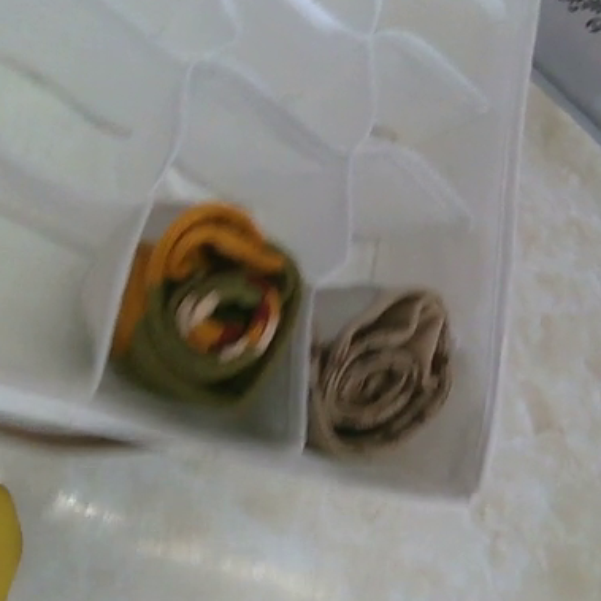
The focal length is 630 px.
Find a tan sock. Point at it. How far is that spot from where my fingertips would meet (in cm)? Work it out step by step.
Where the fingertips would meet: pixel (332, 523), depth: about 9.4 cm
Tan sock: pixel (382, 370), depth: about 25.3 cm
Forward = object depth - fingertip depth = 25.3 - 9.4 = 15.9 cm
Right of the fingertips: about 2.2 cm
Down from the fingertips: about -0.4 cm
Distance = sqrt(forward^2 + right^2 + down^2) = sqrt(15.9^2 + 2.2^2 + (-0.4)^2) = 16.1 cm
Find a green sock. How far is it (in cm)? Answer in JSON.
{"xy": [208, 306], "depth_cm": 20.4}
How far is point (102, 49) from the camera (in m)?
0.225
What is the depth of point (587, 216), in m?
0.504
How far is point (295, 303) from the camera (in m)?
0.228
